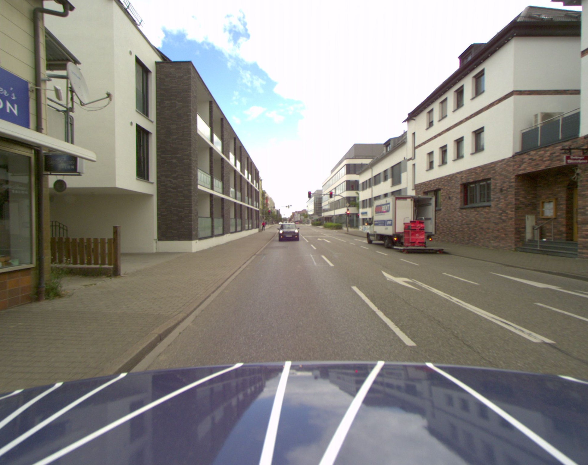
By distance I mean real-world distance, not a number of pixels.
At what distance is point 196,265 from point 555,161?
14227 millimetres

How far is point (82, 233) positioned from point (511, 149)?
20391mm

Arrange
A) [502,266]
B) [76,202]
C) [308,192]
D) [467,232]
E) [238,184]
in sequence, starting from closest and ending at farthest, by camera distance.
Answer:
[502,266] → [76,202] → [467,232] → [238,184] → [308,192]

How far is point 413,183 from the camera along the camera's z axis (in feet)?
82.6

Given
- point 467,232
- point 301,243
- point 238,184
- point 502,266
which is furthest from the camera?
point 238,184

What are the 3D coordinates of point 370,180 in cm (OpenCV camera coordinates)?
(1073, -741, 3911)

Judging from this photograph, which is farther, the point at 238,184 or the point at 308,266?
the point at 238,184

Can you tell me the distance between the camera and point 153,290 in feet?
22.1

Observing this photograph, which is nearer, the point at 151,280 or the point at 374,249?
the point at 151,280

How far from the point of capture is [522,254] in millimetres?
12314

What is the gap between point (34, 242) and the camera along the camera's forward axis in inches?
193

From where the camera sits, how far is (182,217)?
1320 centimetres

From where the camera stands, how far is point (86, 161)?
4633 millimetres

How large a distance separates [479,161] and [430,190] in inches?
199

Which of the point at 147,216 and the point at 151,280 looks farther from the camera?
the point at 147,216

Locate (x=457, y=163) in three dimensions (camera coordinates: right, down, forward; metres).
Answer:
(9.73, -4.13, 16.50)

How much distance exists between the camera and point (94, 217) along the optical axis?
510 inches

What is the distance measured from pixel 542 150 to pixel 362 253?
328 inches

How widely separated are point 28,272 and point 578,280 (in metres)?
12.7

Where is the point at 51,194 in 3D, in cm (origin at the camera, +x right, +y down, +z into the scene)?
(-455, -70, 502)

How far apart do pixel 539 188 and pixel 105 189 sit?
18.1 m

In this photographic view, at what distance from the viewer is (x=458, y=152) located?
16669mm

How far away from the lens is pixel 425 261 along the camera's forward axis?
1143cm
